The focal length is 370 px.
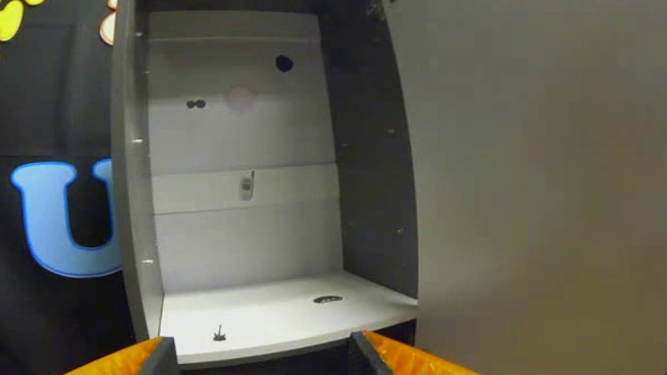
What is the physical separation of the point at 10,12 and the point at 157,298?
878 mm

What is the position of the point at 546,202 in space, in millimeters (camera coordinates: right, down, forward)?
(197, 17, 292)

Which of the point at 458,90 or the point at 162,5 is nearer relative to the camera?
the point at 458,90

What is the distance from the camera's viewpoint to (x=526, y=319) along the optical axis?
310mm

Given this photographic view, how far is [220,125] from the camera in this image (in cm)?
62.5

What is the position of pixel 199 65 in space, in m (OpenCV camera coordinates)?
(-0.249, -0.268, 0.609)

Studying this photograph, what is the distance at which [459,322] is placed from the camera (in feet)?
1.29

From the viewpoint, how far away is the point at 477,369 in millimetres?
361

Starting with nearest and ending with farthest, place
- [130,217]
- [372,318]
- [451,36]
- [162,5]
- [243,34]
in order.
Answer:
[130,217], [451,36], [372,318], [162,5], [243,34]

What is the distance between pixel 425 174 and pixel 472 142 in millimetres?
90

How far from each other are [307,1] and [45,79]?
24.85 inches

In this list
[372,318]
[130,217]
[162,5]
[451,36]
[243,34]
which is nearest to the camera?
[130,217]

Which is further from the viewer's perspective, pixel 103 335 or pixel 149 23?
pixel 103 335

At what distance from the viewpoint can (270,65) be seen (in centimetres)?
66.8

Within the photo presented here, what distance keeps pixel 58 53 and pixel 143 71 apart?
393 mm

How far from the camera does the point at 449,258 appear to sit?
1.352 feet

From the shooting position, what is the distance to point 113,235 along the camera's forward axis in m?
0.69

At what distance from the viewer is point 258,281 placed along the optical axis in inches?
25.65

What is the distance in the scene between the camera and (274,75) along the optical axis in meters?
0.67

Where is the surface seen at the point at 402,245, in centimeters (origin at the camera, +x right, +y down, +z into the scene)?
(10.5, 9.6, 52.2)

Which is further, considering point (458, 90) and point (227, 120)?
point (227, 120)

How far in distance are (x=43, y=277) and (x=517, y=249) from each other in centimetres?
88.7

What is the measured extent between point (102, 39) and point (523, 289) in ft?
3.22
